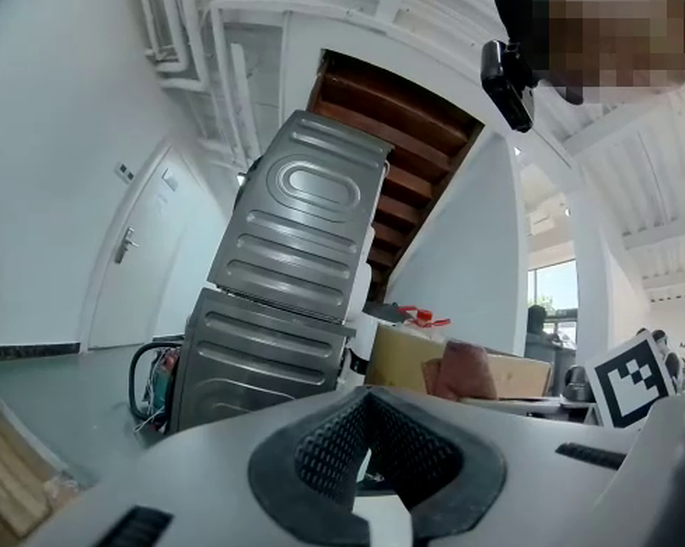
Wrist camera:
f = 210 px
Could you estimate how far the spot at pixel (387, 319) is from the camera (millimeters)? 1323 mm.
I'd like the distance from the camera to the spot at pixel (482, 199). (in millimeters) 1305 mm.
How do the spot at pixel (450, 356) and the spot at pixel (184, 384) compare, which is closer to the camera? The spot at pixel (450, 356).
Hey, which is nearer the camera, the spot at pixel (216, 367) or the spot at pixel (313, 209)? The spot at pixel (216, 367).
Work out how far the spot at pixel (381, 206) is from the camera's viewpoint. (in millimeters) 1846 mm.
